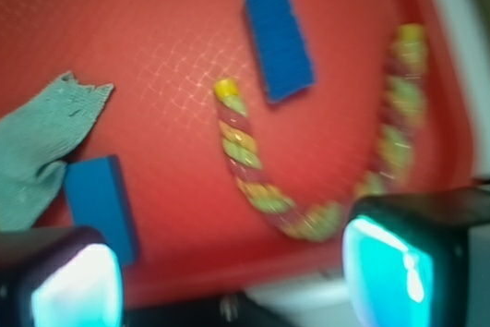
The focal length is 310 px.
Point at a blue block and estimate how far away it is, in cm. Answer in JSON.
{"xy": [94, 185], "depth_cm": 16.6}
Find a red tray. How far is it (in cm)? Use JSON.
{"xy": [131, 5], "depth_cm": 18.3}
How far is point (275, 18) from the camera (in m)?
0.166
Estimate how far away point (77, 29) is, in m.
0.183
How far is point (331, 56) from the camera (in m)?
0.179
